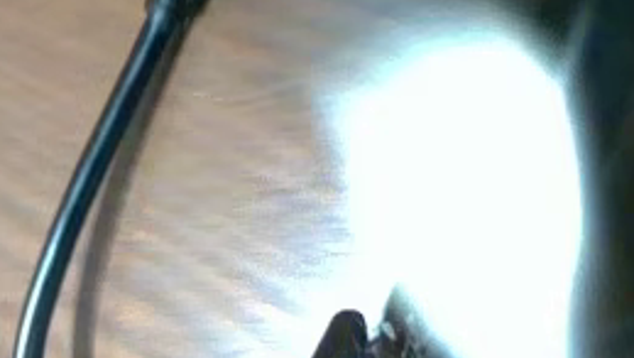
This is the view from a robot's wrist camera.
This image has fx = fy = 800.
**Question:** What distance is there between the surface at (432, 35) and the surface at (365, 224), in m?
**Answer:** 0.026 metres

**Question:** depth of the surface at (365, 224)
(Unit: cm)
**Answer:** 10.3 centimetres

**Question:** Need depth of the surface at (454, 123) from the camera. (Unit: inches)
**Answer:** 3.8 inches

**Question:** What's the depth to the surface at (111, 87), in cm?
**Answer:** 12.2 centimetres

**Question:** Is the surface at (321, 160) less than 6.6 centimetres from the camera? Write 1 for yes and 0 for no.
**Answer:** 0

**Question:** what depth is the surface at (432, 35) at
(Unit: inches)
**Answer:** 3.8 inches

